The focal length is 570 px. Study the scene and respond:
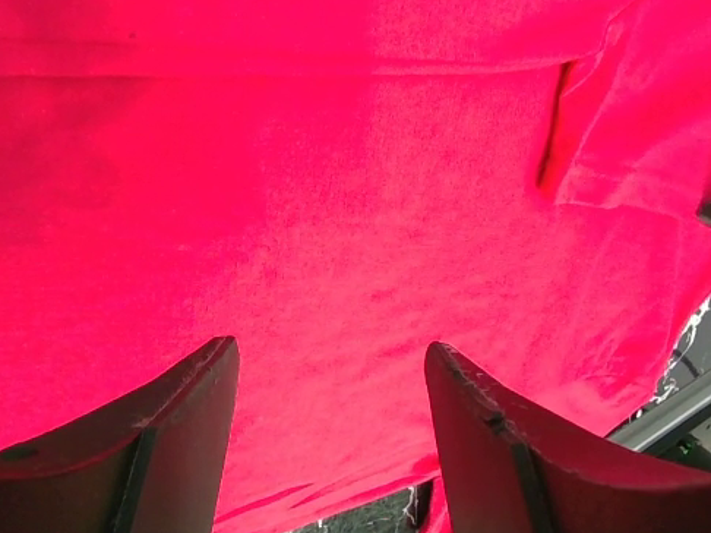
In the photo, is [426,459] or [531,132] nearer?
[531,132]

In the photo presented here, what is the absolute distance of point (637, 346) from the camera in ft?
1.329

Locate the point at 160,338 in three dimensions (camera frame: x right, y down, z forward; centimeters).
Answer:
(-7.1, 2.6, 20.4)

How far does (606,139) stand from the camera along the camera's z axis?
0.936ft

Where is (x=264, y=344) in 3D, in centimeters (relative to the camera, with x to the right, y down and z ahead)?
(-3.7, 3.2, 23.1)

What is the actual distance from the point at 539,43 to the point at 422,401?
18.1 cm

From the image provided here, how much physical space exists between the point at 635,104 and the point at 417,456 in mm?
217

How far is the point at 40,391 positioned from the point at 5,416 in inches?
0.53

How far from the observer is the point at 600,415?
428 millimetres

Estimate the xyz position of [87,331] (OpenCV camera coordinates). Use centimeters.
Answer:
(-9.1, 2.2, 18.9)

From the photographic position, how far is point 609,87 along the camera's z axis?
266 mm

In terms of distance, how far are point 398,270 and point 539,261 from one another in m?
0.093

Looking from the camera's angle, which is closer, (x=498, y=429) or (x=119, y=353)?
(x=498, y=429)

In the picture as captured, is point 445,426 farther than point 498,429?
Yes

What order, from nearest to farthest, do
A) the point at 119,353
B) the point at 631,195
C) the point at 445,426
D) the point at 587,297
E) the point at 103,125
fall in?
1. the point at 445,426
2. the point at 103,125
3. the point at 119,353
4. the point at 631,195
5. the point at 587,297

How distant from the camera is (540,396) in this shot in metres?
0.367

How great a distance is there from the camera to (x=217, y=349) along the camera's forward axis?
13.1 centimetres

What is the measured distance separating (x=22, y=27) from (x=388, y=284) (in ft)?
0.538

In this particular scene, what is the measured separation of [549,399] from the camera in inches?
14.71

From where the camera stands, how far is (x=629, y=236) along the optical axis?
341 mm

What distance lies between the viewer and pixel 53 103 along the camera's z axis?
0.511 ft

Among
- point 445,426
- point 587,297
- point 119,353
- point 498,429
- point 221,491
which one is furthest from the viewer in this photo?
point 587,297

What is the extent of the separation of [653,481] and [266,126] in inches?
6.32
